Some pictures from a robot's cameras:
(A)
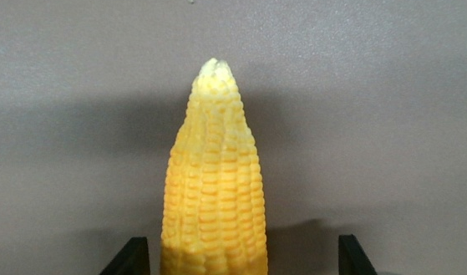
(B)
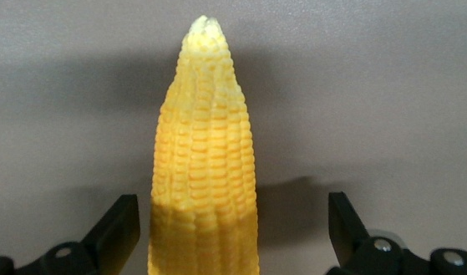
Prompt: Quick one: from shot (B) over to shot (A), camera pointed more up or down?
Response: up

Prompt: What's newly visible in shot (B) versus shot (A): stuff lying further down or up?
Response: down

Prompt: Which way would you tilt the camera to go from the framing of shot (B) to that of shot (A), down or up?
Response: up

